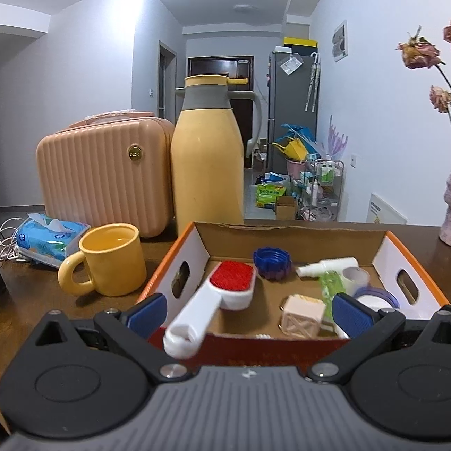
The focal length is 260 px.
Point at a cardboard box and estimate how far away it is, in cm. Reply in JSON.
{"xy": [286, 205], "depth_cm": 213.5}
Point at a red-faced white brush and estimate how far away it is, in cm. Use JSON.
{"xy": [227, 288], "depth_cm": 26.3}
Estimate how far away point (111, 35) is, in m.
1.848
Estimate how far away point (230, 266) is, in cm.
34.4
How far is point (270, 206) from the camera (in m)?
2.722
